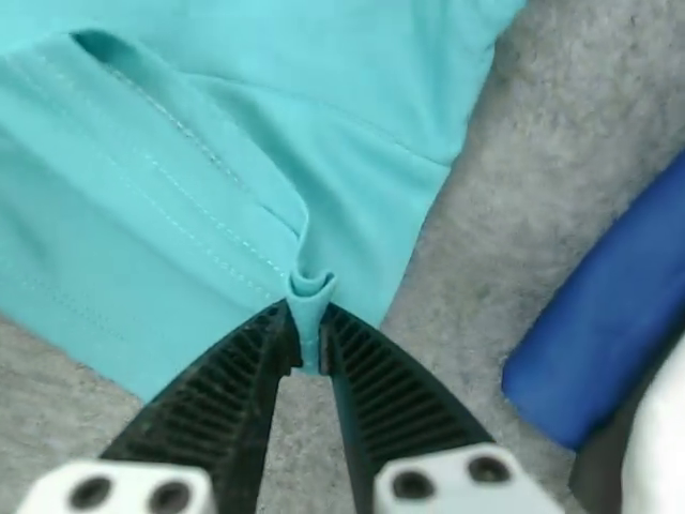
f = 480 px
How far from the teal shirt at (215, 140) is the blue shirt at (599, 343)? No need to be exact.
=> about 14 cm
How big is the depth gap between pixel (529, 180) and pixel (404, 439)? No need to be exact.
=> about 8 cm
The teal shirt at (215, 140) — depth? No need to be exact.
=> about 15 cm
